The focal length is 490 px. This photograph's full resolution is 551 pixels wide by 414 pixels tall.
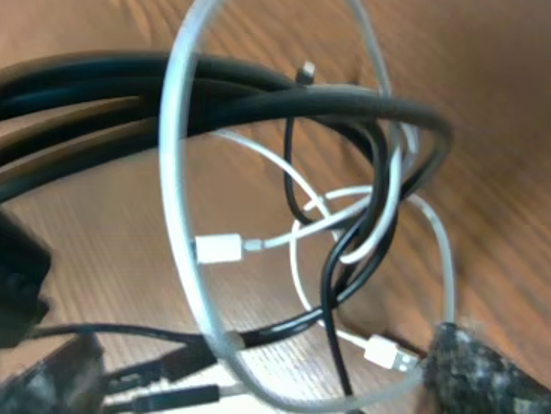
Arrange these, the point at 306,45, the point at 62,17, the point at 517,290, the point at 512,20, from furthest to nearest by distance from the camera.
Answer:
the point at 62,17 → the point at 306,45 → the point at 512,20 → the point at 517,290

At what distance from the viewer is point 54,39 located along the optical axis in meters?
0.439

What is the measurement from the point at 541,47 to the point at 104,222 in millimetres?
307

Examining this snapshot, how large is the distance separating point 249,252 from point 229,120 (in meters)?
0.213

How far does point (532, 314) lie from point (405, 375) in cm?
7.0

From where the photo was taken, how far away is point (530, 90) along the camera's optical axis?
0.908 feet

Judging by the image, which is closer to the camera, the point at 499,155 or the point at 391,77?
the point at 499,155

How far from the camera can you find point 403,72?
30.7 cm

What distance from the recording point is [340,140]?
308 mm

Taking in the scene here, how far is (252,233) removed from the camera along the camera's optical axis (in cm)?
31.2

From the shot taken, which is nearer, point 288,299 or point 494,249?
point 494,249

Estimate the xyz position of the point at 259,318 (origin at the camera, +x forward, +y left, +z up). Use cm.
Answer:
(29.4, 1.0, -6.7)

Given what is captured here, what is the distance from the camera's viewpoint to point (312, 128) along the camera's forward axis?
0.318 meters

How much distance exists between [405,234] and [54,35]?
366 millimetres

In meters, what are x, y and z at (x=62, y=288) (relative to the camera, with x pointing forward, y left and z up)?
(0.353, 0.158, -0.060)

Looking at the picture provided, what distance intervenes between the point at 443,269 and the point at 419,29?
154mm

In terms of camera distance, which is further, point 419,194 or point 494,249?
point 419,194

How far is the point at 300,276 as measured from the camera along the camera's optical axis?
0.292m

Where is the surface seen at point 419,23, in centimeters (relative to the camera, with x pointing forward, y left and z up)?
(31.3, -9.2, 11.7)

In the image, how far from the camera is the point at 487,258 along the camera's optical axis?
0.852 ft

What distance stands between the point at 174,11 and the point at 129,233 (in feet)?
0.613

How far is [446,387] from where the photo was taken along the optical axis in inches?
3.65

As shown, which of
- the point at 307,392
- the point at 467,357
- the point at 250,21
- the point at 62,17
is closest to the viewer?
the point at 467,357
